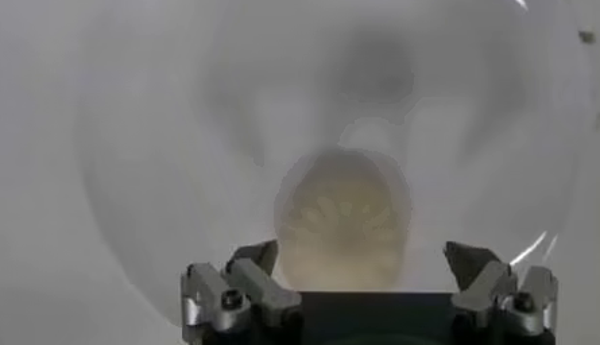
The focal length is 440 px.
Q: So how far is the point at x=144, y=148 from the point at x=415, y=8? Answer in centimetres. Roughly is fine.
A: 20
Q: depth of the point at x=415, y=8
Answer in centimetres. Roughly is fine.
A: 28
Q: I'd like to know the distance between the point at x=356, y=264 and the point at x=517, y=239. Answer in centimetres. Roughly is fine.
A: 11
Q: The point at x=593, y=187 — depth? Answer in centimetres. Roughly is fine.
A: 29
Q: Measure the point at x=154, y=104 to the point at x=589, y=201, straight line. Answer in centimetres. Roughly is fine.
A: 30
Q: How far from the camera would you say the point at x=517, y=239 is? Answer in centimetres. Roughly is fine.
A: 29
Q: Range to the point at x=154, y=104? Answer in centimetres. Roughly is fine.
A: 28
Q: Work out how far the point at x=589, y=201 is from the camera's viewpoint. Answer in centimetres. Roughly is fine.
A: 29
